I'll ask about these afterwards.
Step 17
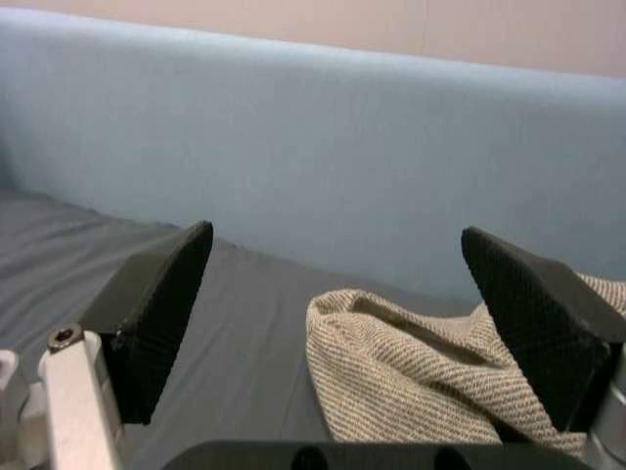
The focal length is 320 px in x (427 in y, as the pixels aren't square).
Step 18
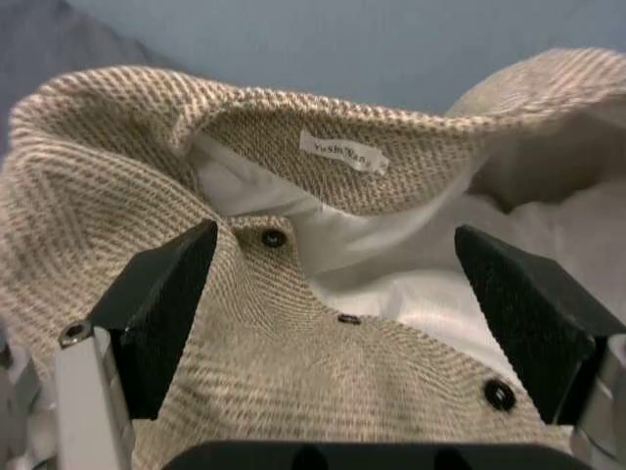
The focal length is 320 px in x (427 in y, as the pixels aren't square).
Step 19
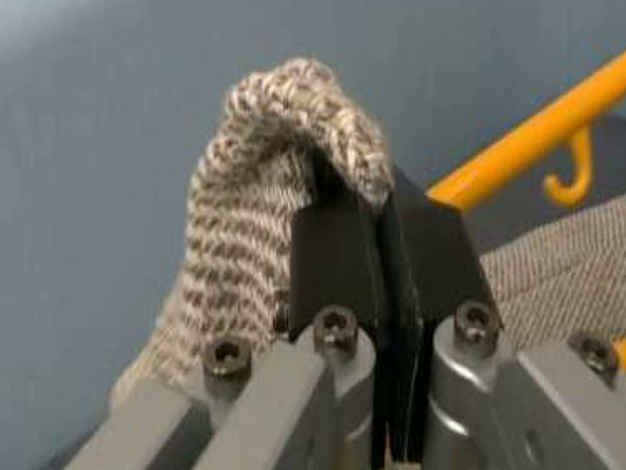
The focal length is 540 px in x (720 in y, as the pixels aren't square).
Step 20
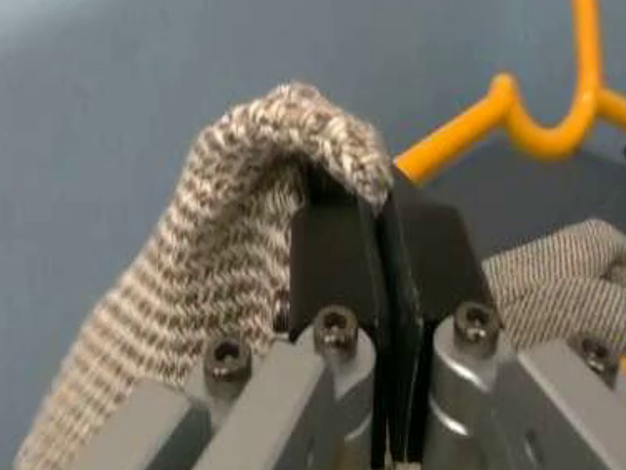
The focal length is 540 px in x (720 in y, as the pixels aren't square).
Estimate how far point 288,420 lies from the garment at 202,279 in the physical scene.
68 millimetres.
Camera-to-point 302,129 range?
124 millimetres.
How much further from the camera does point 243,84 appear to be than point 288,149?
502 millimetres.
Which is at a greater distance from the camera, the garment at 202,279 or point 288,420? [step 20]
The garment at 202,279.
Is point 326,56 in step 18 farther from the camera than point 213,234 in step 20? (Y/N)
Y.
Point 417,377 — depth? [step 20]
102 millimetres.
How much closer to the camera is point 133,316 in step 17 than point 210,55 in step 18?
457 millimetres.
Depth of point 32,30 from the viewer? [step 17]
541 millimetres.
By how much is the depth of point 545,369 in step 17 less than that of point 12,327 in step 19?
518 millimetres.
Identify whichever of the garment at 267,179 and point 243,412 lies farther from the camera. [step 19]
The garment at 267,179.
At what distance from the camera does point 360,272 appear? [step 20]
110 millimetres.
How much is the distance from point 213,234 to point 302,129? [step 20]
30 millimetres.
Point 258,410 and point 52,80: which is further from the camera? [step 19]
Point 52,80.
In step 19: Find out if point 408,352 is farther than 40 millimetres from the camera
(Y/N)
Y.
